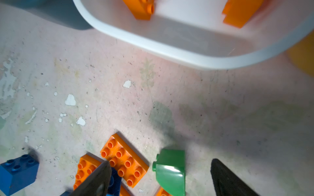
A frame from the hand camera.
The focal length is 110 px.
- In this wrist-cam shot, is the tipped green brick located at (170, 169) right of the fingers? Answer yes or no.
- Yes.
- Looking at this wrist-camera photo, should the end effector go up or down to be pointed right at the tipped green brick located at (170, 169)?
- Down, in the image.
